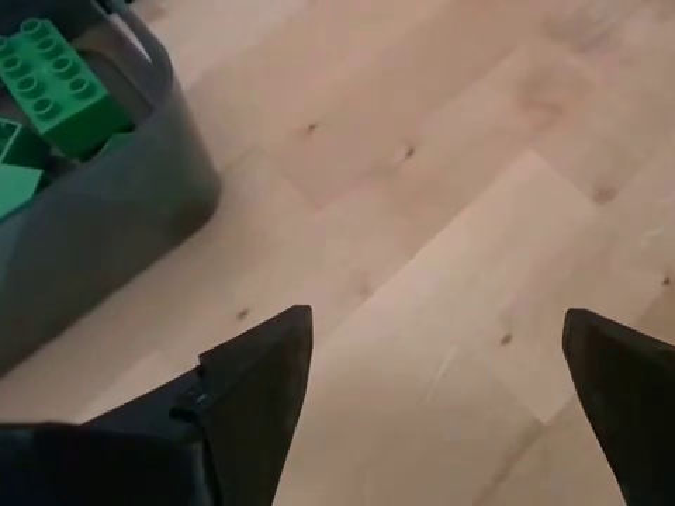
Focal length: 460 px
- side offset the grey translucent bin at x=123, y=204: left: 11 cm
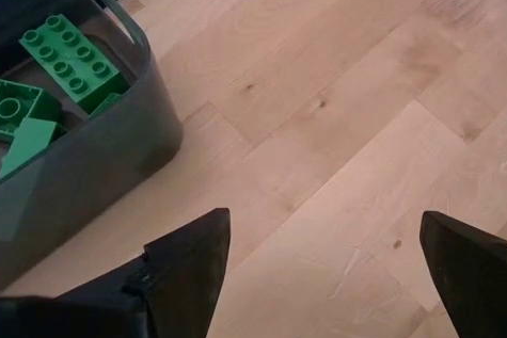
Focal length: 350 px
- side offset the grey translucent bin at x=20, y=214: left: 13 cm
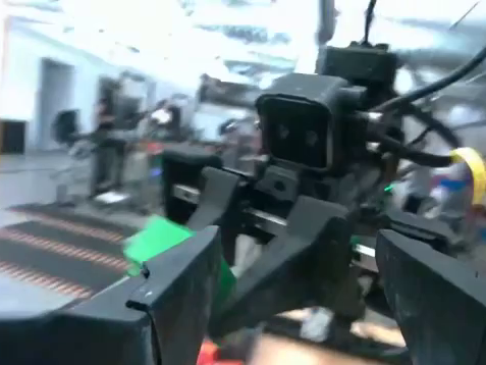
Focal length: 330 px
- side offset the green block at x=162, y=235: left: 5 cm
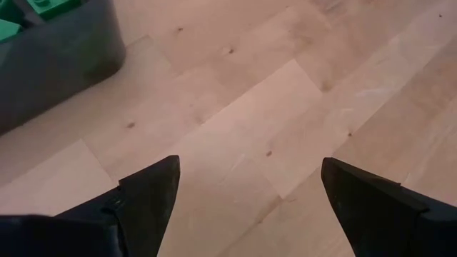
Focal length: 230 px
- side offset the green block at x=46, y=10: left: 15 cm
